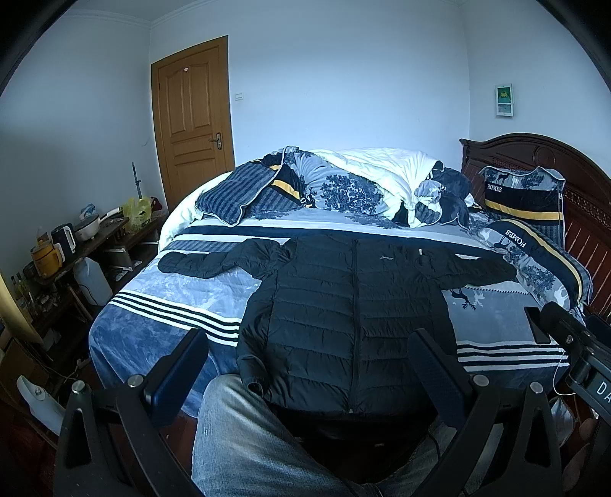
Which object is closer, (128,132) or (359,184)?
(359,184)

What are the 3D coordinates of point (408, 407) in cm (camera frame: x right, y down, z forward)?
(19.5, 27.9, 35.4)

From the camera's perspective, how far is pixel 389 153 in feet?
4.064

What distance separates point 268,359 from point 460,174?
1.417 m

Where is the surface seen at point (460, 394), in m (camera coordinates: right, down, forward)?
(0.056, 0.048, 0.061)

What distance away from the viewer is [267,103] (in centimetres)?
182.2

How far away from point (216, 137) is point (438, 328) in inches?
96.56

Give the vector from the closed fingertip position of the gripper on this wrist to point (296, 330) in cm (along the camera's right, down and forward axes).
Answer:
(-2.3, 11.3, 35.9)

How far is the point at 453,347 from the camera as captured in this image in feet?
1.441

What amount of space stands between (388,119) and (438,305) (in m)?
1.966

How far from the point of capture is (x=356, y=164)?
45.45 inches

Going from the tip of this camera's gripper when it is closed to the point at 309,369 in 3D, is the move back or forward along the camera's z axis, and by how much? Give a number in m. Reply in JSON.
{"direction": "forward", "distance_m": 0.290}

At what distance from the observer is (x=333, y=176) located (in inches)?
45.06

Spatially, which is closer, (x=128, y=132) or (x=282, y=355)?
(x=282, y=355)

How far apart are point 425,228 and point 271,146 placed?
1.704 m

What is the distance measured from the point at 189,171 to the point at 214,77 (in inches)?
43.03

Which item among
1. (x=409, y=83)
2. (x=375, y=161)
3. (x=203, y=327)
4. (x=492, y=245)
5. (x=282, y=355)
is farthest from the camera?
(x=409, y=83)

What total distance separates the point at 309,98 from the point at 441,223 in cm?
165.1

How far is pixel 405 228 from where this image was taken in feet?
3.281

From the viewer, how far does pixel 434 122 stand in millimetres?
1721

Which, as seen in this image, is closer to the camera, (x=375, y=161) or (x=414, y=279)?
(x=414, y=279)

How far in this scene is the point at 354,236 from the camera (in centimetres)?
94.8

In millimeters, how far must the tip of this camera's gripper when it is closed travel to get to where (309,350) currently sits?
353

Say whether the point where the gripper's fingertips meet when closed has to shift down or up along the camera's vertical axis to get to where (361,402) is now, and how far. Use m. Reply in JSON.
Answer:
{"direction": "down", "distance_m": 0.224}

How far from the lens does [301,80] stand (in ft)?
5.496

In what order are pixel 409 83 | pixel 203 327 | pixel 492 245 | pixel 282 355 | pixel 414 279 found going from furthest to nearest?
pixel 409 83 > pixel 492 245 > pixel 414 279 > pixel 203 327 > pixel 282 355

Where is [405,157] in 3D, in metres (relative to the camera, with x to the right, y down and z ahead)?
(0.573, -0.613, 1.177)
